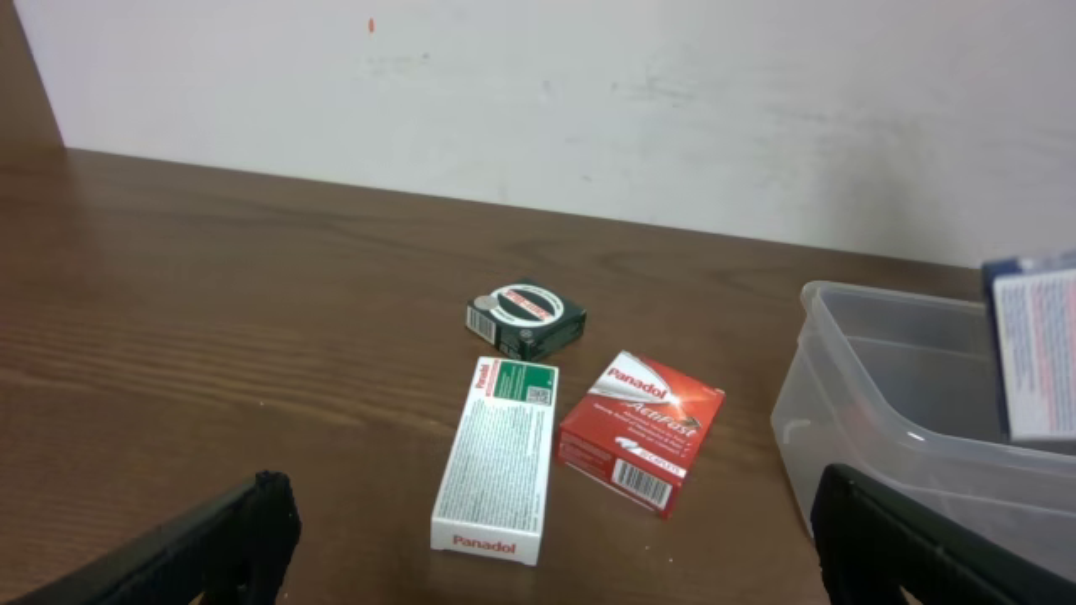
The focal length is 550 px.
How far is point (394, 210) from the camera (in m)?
0.56
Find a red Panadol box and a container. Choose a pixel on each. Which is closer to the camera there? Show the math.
Red Panadol box: at (636, 426), depth ≈ 30.1 cm
Container: at (838, 420), depth ≈ 26.6 cm
Depths: 26.6 < 30.1
Closer: container
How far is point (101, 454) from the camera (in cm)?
27.7
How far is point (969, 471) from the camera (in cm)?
22.0
